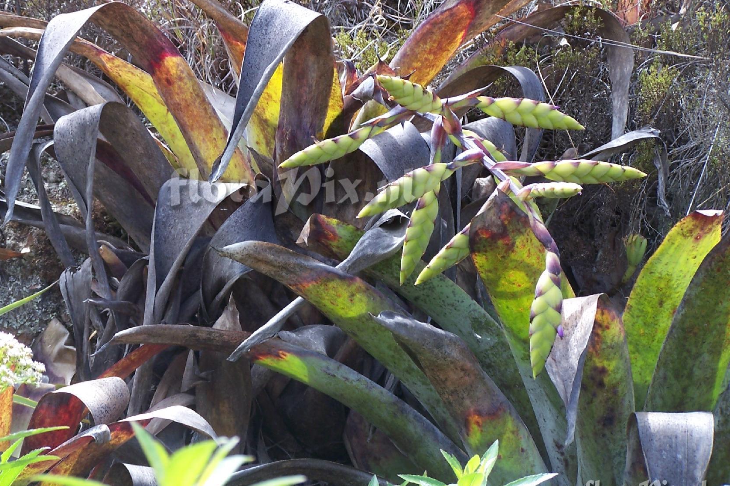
Operator: Give the depth of the green leaf with red spots located at (319, 379) relative to the camera.
Robot: It's about 116.2 cm away.
